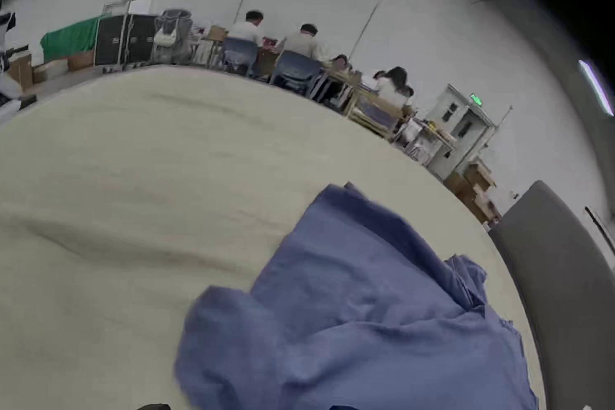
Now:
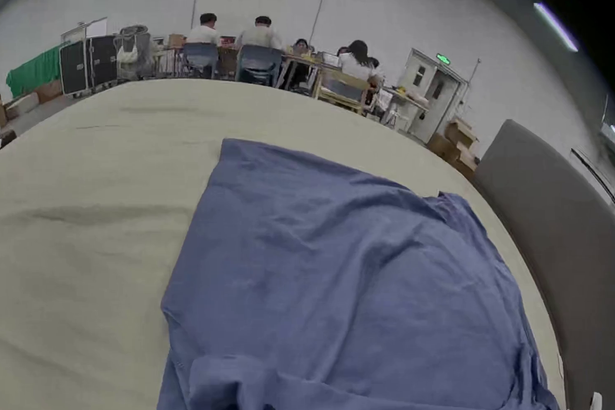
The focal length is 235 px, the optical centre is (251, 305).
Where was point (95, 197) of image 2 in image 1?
[111, 220]
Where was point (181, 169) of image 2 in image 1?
[224, 199]
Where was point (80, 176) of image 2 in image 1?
[94, 180]
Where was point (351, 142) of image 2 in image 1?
[394, 187]
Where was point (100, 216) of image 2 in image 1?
[117, 253]
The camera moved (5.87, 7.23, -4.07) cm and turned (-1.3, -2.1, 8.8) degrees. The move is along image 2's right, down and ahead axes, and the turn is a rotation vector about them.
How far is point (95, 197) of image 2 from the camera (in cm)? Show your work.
In image 1: (111, 220)
Lens distortion: too large to triangulate
Depth by eye ≈ 23.9 cm
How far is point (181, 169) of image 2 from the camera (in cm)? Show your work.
In image 1: (224, 199)
Lens distortion: too large to triangulate
Depth by eye ≈ 28.7 cm
